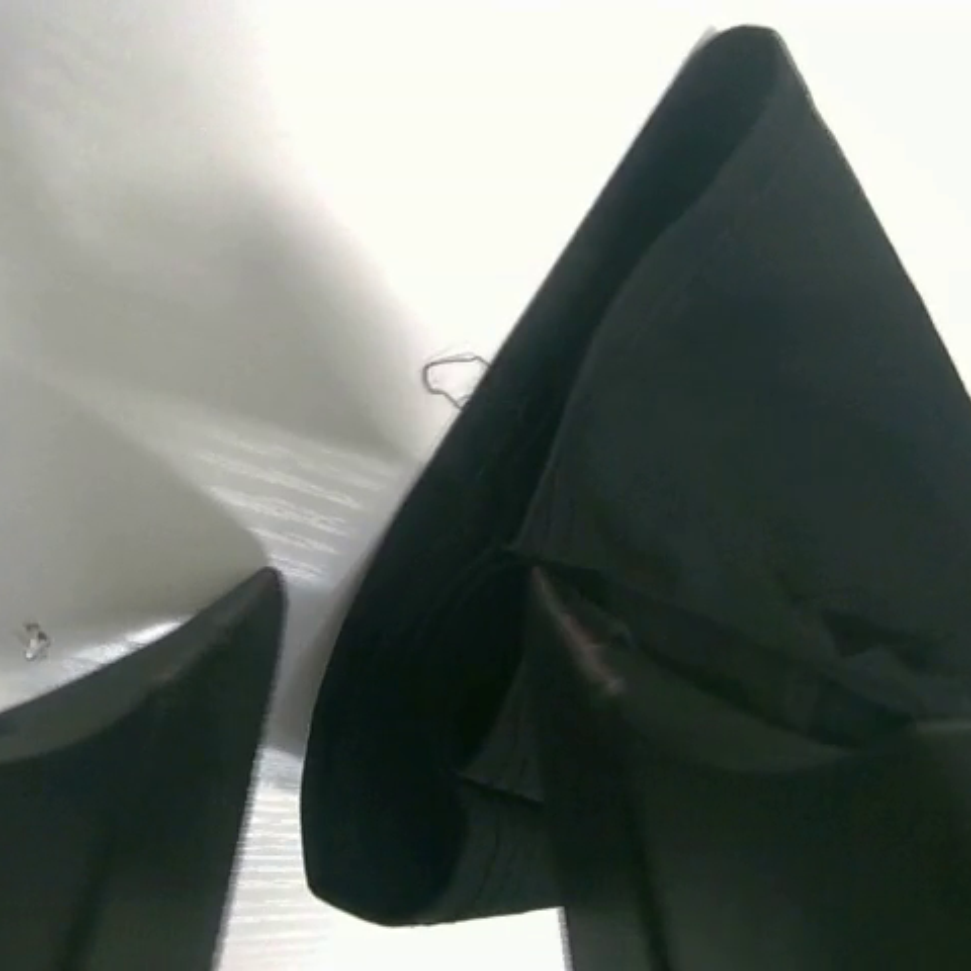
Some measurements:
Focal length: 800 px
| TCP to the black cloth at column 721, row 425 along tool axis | 5.5 centimeters |
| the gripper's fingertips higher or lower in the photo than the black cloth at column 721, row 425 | Lower |
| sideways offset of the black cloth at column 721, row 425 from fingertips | Right by 7.7 centimeters |
